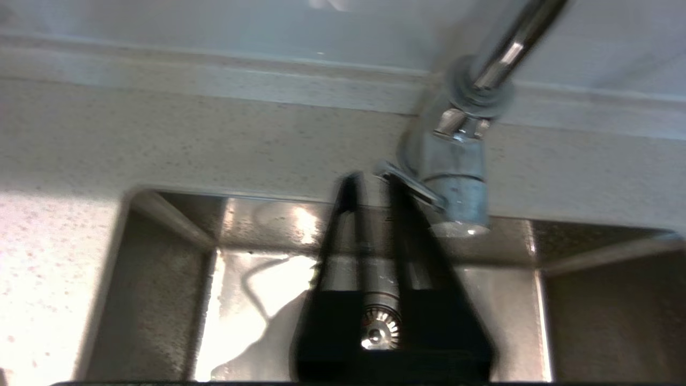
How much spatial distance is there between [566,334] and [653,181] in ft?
0.693

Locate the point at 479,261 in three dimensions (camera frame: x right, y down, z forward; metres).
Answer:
(0.185, 0.086, 0.474)

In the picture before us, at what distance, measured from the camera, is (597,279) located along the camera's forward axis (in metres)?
0.381

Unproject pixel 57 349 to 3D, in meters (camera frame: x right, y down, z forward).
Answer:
(-0.198, 0.105, 0.241)

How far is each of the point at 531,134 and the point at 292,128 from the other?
20.6 cm

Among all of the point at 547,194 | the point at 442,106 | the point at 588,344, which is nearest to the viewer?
the point at 442,106

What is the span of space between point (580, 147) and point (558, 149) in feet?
0.073

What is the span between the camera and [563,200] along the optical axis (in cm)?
28.8

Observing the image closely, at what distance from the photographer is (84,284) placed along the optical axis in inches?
10.21

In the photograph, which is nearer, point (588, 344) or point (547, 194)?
point (547, 194)

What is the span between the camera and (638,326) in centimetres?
33.8

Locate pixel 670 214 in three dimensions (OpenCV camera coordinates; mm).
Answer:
(284, 15, 302)

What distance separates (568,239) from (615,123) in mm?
113

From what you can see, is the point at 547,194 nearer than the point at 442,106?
No

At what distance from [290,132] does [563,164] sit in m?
0.235

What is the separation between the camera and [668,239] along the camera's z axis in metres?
0.309

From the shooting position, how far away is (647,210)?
300 mm

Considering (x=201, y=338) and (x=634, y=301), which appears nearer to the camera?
(x=634, y=301)

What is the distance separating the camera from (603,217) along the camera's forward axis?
0.292 metres

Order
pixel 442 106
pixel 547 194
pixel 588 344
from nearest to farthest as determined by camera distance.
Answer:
1. pixel 442 106
2. pixel 547 194
3. pixel 588 344

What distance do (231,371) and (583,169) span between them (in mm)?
451

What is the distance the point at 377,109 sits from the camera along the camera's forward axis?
1.043ft

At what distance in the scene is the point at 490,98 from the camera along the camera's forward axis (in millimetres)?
206
